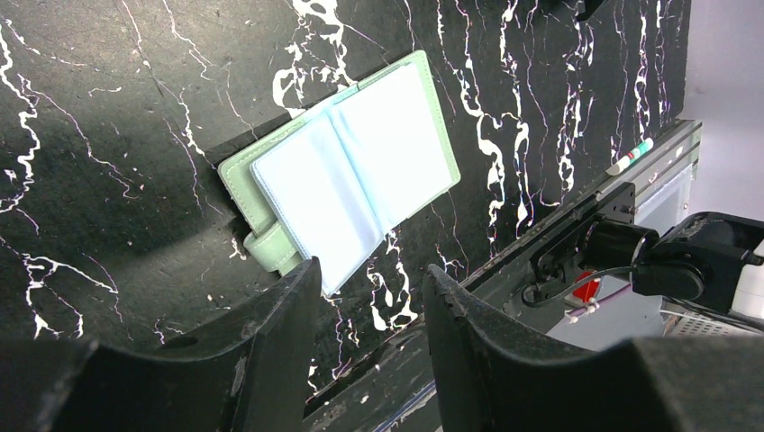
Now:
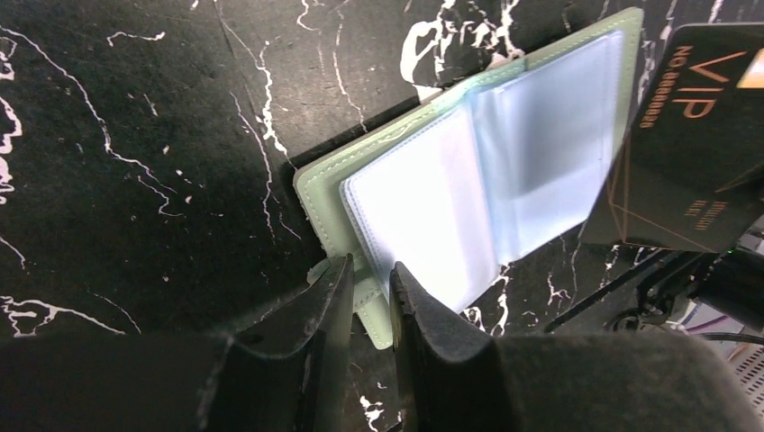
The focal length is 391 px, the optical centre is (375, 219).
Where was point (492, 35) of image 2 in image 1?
[333, 74]
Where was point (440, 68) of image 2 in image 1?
[301, 96]
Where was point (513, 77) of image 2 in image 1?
[351, 96]
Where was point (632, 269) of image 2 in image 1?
[520, 245]
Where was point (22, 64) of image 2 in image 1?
[41, 109]
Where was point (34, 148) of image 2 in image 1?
[46, 156]
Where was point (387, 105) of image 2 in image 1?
[268, 120]
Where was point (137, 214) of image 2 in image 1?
[109, 197]
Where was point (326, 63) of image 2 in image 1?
[222, 98]
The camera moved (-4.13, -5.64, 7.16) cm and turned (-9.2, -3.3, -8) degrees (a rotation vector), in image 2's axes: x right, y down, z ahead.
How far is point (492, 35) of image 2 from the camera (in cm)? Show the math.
In image 1: (333, 74)
Lens distortion: small
With the camera's turn undone = (333, 74) rotated by (9.2, 3.3, 8) degrees = (380, -5)
Disparity in x = 380 - 492 = -112 px
Pixels from centre = 380 - 375 = 5 px
Depth = (focal length * move right - pixels from centre * move ahead) / disparity = (391 * (-4.13) - 5 * 7.16) / (-112) = (-1614.83 - 35.8) / (-112) = -1650.63 / (-112) = 14.7 cm
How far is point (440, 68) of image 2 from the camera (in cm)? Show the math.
In image 1: (301, 96)
Lens distortion: small
With the camera's turn undone = (301, 96) rotated by (9.2, 3.3, 8) degrees = (343, 16)
Disparity in x = 343 - 440 = -97 px
Pixels from centre = 343 - 375 = -32 px
Depth = (focal length * move right - pixels from centre * move ahead) / disparity = (391 * (-4.13) - (-32) * 7.16) / (-97) = (-1614.83 - (-229.12)) / (-97) = -1385.71 / (-97) = 14.3 cm
